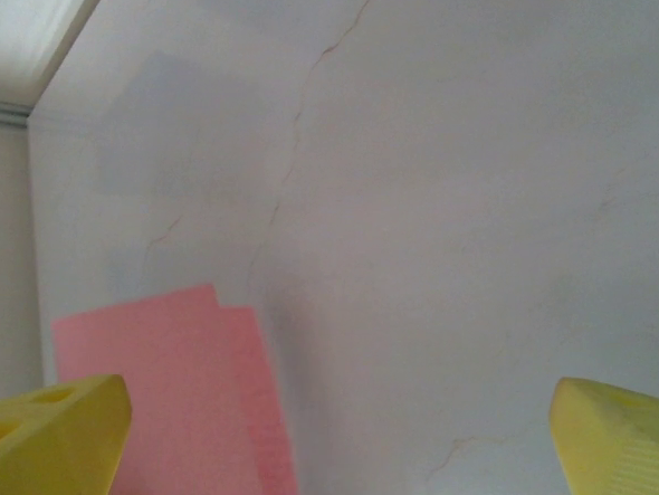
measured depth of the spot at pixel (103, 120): 48 cm.
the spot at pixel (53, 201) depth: 63 cm.
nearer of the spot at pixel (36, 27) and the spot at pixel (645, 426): The spot at pixel (645, 426).
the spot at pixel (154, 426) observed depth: 21 cm.
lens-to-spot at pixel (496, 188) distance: 18 cm.
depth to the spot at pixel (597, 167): 15 cm.
